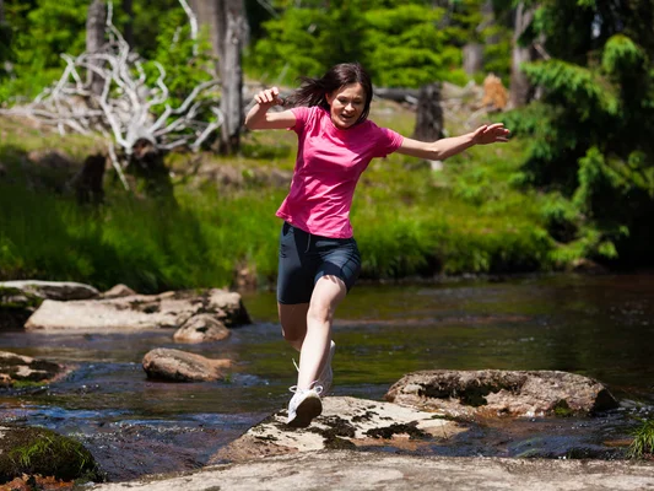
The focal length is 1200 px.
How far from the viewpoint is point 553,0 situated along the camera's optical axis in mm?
21243

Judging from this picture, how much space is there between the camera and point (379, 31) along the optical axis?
26669 mm

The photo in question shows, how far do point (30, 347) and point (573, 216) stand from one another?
39.7 feet

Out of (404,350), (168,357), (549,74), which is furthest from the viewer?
(549,74)

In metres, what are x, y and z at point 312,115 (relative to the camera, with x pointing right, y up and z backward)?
(-0.09, 0.77, -7.16)

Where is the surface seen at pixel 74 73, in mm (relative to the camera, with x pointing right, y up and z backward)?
(-4957, 3381, -23484)

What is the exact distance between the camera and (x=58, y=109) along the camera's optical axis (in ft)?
76.3

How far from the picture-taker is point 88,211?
18.8 m

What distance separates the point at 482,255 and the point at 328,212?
47.6ft

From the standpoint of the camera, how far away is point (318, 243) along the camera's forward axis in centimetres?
703

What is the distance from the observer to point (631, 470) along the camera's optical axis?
542cm

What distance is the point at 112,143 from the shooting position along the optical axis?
22.1 meters

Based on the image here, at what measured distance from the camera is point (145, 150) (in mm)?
21937

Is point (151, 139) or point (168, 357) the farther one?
point (151, 139)

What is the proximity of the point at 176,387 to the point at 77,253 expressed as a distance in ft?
24.6

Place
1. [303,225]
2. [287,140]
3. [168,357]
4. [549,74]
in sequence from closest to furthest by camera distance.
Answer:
1. [303,225]
2. [168,357]
3. [549,74]
4. [287,140]

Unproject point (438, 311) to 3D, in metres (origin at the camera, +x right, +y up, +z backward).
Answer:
(1.44, -0.85, -15.48)

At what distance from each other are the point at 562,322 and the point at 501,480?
9338mm

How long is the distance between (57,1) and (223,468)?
2838cm

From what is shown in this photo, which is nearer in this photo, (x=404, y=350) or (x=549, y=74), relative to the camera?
(x=404, y=350)

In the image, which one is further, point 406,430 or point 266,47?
point 266,47

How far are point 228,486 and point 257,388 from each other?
4483 millimetres

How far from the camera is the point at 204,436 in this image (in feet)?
24.6
